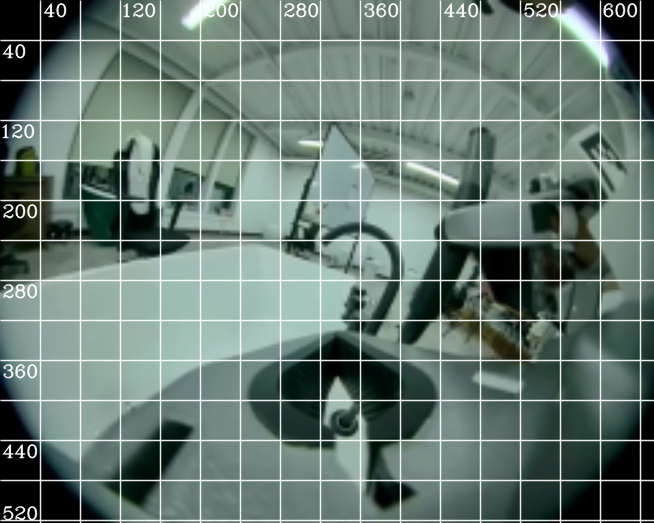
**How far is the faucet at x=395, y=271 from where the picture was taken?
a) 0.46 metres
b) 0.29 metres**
b)

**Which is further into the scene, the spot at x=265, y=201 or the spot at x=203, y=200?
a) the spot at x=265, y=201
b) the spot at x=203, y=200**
a)

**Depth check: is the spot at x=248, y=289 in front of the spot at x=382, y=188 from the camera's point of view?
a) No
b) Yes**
b)

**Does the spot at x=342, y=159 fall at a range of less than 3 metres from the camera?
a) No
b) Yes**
b)

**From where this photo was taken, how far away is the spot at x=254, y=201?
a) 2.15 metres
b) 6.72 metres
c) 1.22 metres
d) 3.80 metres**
d)

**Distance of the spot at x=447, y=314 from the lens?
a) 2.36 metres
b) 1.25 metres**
a)

